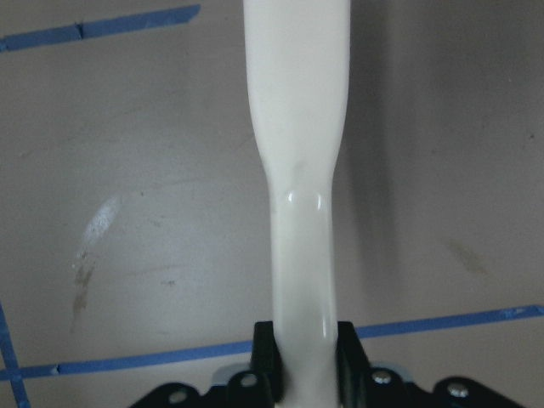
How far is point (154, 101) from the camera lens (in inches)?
10.17

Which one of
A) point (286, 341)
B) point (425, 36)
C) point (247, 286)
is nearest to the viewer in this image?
point (286, 341)

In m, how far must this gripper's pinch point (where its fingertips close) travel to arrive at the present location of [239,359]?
0.151

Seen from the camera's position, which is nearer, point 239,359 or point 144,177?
point 144,177

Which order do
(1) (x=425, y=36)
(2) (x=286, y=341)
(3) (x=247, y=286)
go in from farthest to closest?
(3) (x=247, y=286) → (1) (x=425, y=36) → (2) (x=286, y=341)

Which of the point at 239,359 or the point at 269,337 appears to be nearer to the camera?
the point at 269,337

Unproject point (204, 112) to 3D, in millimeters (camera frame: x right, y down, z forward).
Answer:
(-46, -60, 260)

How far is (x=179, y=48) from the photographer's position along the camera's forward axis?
252 mm

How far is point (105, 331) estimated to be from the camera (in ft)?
0.951

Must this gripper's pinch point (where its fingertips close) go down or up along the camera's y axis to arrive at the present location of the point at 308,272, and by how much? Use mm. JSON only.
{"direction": "up", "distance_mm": 33}

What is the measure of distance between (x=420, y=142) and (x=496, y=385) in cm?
19.6

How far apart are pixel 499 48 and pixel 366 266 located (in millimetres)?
167

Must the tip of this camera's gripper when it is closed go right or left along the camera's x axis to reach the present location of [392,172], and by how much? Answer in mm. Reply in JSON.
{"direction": "right", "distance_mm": 68}

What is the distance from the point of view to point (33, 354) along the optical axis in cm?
29.3

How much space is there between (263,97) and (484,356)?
0.267 m

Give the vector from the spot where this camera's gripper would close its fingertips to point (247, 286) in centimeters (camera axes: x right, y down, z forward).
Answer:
(-3.0, 0.2, 12.3)

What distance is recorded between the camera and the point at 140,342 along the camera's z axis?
0.292m

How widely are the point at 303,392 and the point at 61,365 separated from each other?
237mm

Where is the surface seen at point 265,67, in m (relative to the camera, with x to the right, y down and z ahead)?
(-0.003, -0.051, 0.147)

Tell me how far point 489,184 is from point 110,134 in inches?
10.11

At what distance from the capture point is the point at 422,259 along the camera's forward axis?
279mm

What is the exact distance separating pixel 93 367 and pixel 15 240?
0.358ft

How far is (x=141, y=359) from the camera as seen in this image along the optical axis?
0.963ft

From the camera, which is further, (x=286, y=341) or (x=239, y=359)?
(x=239, y=359)

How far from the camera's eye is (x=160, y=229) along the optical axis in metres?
0.275

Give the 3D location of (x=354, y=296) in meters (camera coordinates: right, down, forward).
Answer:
(0.058, 0.066, 0.284)

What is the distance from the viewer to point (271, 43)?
14.5 cm
